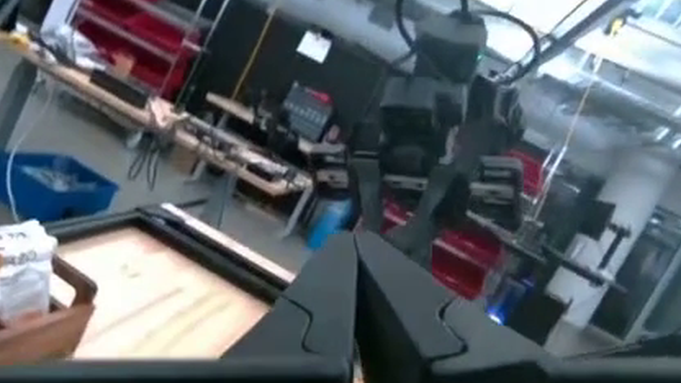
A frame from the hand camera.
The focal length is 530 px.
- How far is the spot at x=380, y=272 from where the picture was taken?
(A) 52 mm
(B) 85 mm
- (B) 85 mm
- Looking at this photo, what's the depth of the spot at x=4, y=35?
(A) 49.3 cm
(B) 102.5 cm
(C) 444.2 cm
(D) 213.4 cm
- (D) 213.4 cm
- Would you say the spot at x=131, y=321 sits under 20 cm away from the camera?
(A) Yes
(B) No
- (B) No
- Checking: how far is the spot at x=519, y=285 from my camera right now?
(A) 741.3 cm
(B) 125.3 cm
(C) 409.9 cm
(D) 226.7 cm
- (C) 409.9 cm
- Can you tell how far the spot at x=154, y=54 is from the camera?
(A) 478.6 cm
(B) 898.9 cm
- (A) 478.6 cm
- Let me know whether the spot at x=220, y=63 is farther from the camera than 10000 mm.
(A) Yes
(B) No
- (B) No
